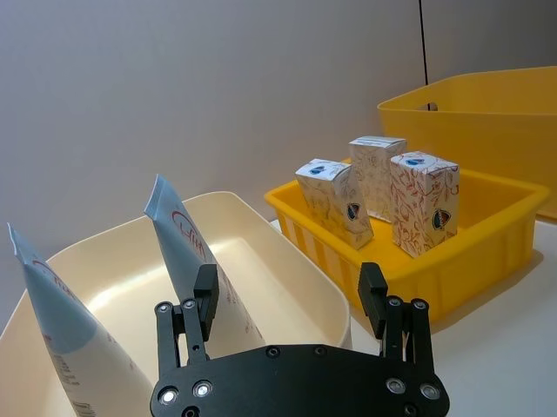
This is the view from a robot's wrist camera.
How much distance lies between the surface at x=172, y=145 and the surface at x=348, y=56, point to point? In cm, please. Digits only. 28.5
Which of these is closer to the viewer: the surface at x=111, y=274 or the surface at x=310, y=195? surface at x=310, y=195
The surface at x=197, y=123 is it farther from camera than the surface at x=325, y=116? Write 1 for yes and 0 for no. 0
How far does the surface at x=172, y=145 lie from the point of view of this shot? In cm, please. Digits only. 44.3
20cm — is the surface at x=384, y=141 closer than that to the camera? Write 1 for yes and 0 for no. 0
